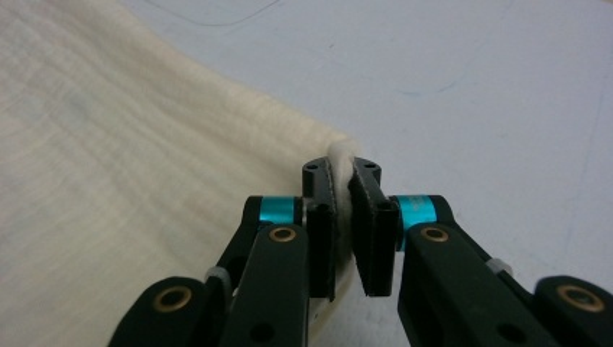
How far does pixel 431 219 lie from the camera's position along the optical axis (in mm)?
77

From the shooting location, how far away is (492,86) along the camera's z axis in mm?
178

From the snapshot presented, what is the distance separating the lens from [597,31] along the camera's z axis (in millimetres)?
216

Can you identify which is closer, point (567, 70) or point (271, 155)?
point (271, 155)

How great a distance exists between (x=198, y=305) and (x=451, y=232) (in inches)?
2.09

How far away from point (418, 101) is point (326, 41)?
0.070 metres

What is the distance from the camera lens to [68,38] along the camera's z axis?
18.3 centimetres

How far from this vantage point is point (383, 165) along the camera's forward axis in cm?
14.3

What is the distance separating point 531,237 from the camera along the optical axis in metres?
0.126

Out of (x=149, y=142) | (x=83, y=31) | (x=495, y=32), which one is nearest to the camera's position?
(x=149, y=142)

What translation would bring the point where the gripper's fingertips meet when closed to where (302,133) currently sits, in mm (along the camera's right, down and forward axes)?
(-10, -22, 10)

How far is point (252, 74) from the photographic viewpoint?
0.572ft

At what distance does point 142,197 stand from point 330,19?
162mm

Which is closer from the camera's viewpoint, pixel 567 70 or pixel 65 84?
pixel 65 84

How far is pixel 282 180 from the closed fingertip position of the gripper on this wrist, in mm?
18

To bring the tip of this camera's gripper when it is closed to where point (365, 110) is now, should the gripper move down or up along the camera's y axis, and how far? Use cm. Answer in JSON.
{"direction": "up", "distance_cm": 3.9}

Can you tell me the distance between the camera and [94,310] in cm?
10.4

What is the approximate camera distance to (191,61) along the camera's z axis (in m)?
0.164

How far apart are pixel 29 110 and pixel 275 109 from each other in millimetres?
124

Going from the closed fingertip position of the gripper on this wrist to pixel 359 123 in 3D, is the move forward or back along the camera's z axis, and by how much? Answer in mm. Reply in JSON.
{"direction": "forward", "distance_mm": 45}

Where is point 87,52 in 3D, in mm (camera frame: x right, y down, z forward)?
(-124, -68, 177)

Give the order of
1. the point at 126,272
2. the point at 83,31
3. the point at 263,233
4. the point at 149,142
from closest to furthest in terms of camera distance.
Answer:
the point at 263,233
the point at 126,272
the point at 149,142
the point at 83,31

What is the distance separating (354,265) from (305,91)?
0.340 feet

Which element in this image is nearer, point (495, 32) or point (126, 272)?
point (126, 272)

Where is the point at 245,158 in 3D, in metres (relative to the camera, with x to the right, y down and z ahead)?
(-0.024, -0.006, 0.122)

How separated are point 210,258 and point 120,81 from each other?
0.113m

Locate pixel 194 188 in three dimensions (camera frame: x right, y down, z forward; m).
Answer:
(-0.042, 0.006, 0.117)
